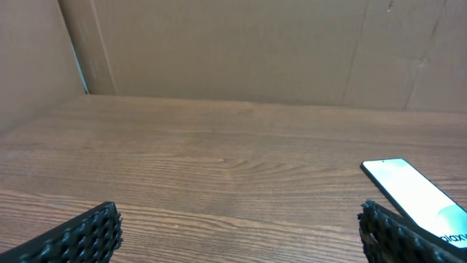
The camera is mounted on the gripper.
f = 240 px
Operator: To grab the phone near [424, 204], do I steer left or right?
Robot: Right
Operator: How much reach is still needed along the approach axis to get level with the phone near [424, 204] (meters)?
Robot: 0.162 meters
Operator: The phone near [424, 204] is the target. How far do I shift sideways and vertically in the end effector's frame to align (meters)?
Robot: 0.247 meters to the right / 0.146 meters down
